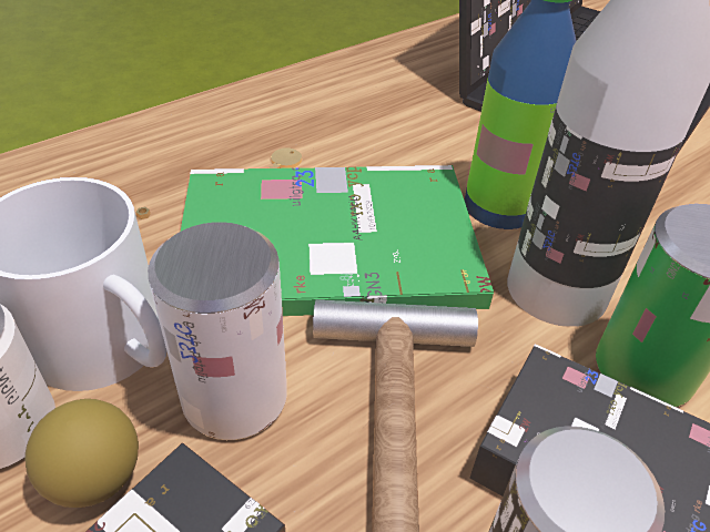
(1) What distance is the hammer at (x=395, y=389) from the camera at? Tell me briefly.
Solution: Around 39.1 centimetres.
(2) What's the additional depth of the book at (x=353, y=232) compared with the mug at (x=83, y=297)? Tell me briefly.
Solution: About 14.5 centimetres further away.
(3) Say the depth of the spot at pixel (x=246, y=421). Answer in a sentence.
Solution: It's roughly 37.7 centimetres from the lens.
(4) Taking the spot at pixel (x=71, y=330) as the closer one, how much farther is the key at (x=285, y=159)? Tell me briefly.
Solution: 22.5 centimetres.
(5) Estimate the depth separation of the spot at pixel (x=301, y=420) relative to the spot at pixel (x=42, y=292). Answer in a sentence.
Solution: Depth difference is 5.3 centimetres.
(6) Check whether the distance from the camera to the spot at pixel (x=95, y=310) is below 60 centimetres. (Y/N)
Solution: Y.
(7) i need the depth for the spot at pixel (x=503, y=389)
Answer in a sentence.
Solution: That's 42.5 centimetres.
